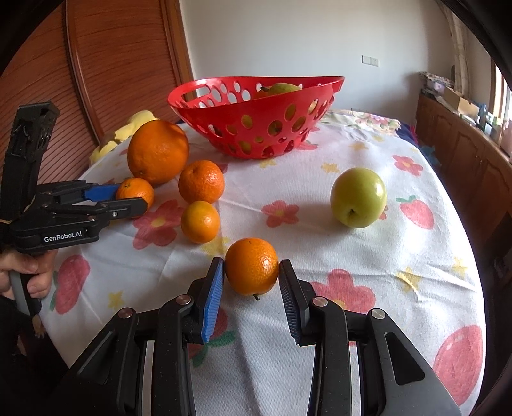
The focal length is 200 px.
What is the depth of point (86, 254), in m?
0.162
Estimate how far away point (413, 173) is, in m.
0.199
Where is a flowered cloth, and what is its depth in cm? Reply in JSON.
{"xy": [411, 265], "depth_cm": 11.7}
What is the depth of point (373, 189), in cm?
12.4
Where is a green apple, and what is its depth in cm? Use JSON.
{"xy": [358, 192], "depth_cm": 12.7}
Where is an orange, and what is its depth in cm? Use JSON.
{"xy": [201, 181], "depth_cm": 16.9}
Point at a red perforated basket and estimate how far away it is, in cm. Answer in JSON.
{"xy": [244, 127], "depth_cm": 18.2}
